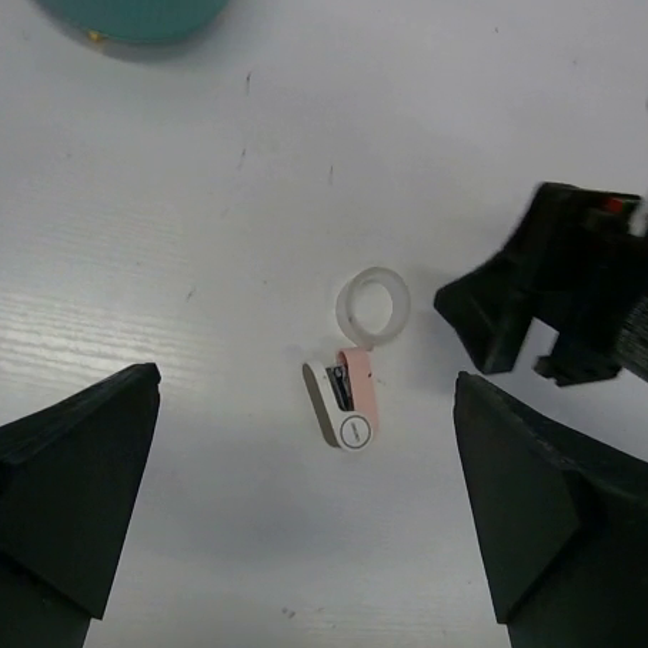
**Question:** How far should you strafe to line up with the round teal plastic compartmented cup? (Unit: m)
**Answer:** 0.110 left

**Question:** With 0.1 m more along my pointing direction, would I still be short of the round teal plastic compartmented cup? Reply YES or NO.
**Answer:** YES

